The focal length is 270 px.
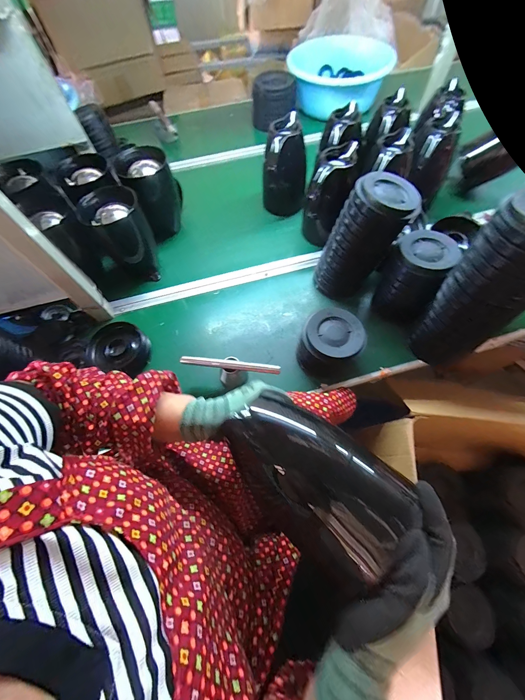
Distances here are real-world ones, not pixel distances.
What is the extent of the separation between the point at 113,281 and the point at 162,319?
0.214 metres

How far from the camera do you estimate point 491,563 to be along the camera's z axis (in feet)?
2.051

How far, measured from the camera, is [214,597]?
25.4cm

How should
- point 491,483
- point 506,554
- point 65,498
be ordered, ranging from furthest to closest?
point 491,483, point 506,554, point 65,498

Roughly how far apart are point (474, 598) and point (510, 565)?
0.115 metres

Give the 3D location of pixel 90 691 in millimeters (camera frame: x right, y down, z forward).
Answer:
(-101, 201, 155)

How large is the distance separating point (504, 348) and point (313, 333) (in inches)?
41.72

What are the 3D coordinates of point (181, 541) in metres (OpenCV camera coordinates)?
(-0.084, 0.199, 0.274)

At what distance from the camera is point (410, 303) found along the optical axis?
56.8 cm

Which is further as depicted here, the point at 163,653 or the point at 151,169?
the point at 151,169

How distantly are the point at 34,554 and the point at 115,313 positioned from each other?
590 millimetres

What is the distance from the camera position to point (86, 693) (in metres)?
0.154

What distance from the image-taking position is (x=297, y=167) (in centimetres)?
76.2

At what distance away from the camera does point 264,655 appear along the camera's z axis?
0.308 meters

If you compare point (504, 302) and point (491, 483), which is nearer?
point (504, 302)

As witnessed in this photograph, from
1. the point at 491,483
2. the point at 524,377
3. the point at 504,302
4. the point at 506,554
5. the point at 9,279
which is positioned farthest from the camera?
the point at 524,377

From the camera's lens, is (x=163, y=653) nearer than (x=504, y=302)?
Yes

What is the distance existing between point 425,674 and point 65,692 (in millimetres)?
535

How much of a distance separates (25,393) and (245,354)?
0.406 metres

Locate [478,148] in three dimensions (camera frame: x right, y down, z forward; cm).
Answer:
(60.6, -56.7, 74.9)

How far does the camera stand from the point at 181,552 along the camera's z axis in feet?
0.852

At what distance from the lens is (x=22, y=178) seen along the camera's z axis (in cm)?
64.2

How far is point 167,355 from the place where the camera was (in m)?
0.625
